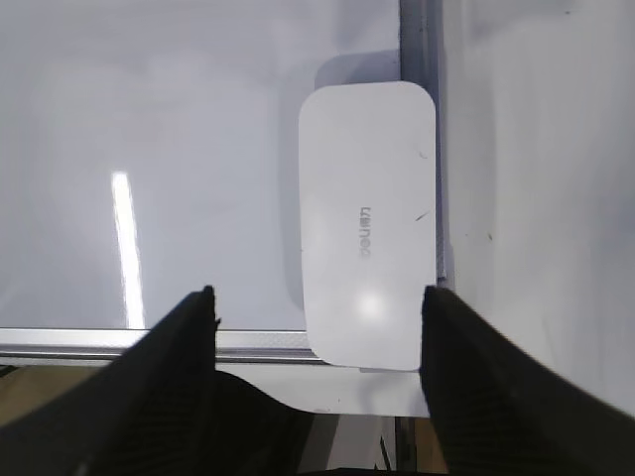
| farthest of the spot at (501, 347) and the spot at (375, 113) | The spot at (375, 113) |
| the spot at (20, 14) camera distance | 27 cm |
| camera depth of the spot at (460, 320) | 10 cm |
| the spot at (501, 120) depth | 24 cm |
| the spot at (310, 133) depth from viewpoint | 23 cm |
| camera range to the spot at (515, 94) | 23 cm |
| spatial distance the spot at (501, 347) to the spot at (501, 120) | 17 cm |
